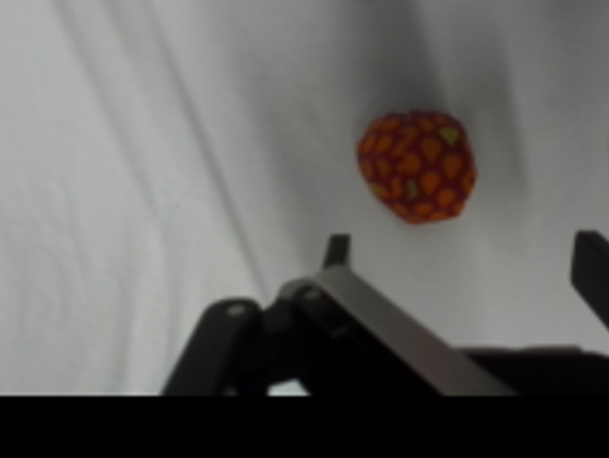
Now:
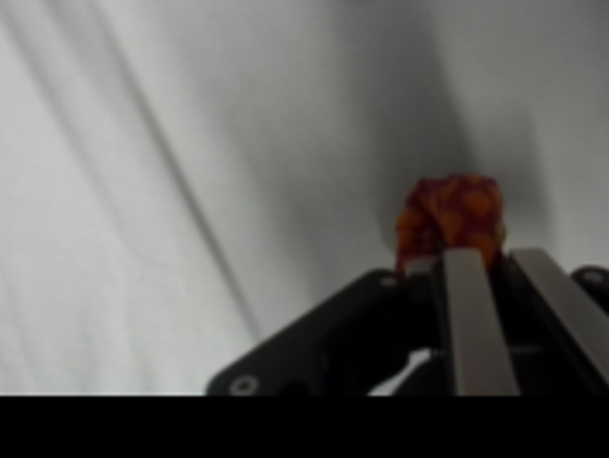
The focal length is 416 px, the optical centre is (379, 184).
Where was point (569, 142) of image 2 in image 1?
[519, 122]
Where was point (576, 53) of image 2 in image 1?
[529, 53]
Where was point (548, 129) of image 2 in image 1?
[504, 110]
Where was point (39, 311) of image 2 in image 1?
[92, 226]
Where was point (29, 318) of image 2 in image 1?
[83, 231]
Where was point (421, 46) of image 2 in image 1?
[411, 38]
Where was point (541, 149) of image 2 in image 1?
[497, 125]
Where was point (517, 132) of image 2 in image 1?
[480, 111]
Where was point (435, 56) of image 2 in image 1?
[421, 47]
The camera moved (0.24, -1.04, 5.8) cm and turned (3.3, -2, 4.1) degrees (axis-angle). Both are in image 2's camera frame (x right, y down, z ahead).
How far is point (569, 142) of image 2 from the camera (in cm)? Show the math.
In image 1: (519, 122)
Lens distortion: small
Without the rotation = (519, 122) rotated by (-3.3, 2, -4.1) degrees = (530, 135)
Shift in x = 530 − 569 = -39 px
Pixels from centre = 530 − 379 = 151 px
Depth = (focal length × move right − pixels from centre × move ahead) / shift = (416 × 0.24 − 151 × 5.8) / (-39) = (99.84 − 875.8) / (-39) = -775.96 / (-39) = 19.9 cm
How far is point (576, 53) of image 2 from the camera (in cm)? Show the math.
In image 1: (529, 53)
Lens distortion: small
Without the rotation = (529, 53) rotated by (-3.3, 2, -4.1) degrees = (534, 67)
Shift in x = 534 − 576 = -42 px
Pixels from centre = 534 − 379 = 155 px
Depth = (focal length × move right − pixels from centre × move ahead) / shift = (416 × 0.24 − 155 × 5.8) / (-42) = (99.84 − 899) / (-42) = -799.16 / (-42) = 19.0 cm
